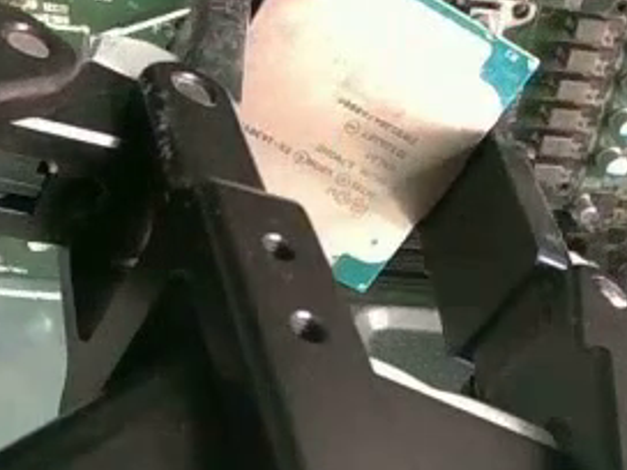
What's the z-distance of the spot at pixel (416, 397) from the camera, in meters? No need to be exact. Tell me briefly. Somewhere near 0.09 m.
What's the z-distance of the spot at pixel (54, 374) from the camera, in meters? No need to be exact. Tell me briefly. Somewhere near 0.30 m.
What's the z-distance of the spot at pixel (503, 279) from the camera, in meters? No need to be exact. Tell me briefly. Somewhere near 0.13 m.
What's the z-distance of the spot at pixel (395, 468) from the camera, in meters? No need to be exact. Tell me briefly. Somewhere near 0.07 m.
